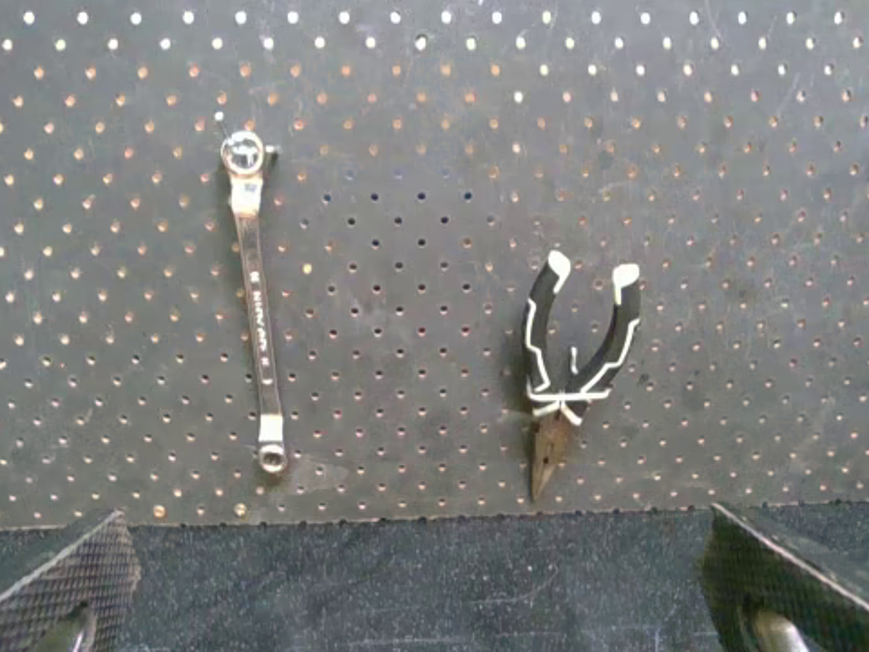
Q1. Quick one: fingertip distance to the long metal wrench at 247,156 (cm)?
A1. 25.7 cm

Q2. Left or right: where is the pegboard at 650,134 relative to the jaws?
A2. right

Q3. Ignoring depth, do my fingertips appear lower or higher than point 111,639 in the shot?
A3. higher

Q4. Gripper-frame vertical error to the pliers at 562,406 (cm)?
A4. down: 11.0 cm

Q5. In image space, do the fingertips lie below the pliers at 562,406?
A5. yes

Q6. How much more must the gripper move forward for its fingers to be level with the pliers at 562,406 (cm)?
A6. 20.6 cm

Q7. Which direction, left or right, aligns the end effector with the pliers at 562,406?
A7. right

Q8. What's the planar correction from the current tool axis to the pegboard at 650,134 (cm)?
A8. right: 11.8 cm, up: 2.6 cm

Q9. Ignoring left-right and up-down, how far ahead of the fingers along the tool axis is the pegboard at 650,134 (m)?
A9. 0.269 m

